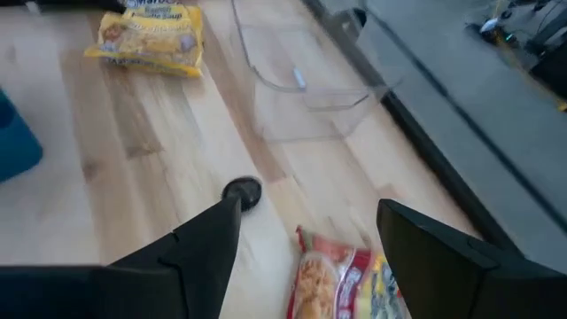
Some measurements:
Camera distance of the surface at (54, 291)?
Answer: about 0.04 m
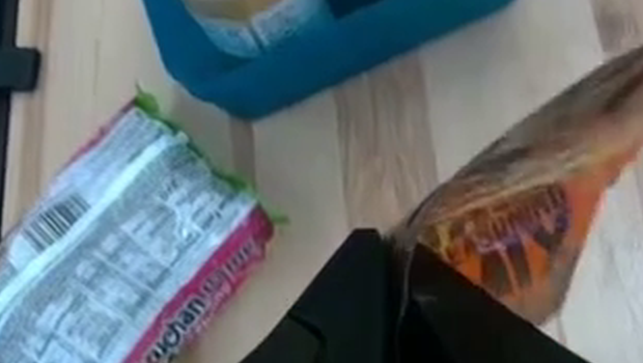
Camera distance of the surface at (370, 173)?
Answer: about 0.33 m
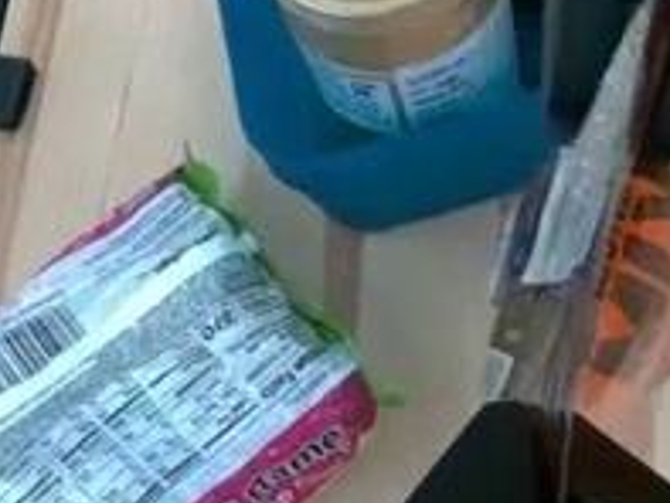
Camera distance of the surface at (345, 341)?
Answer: about 0.31 m
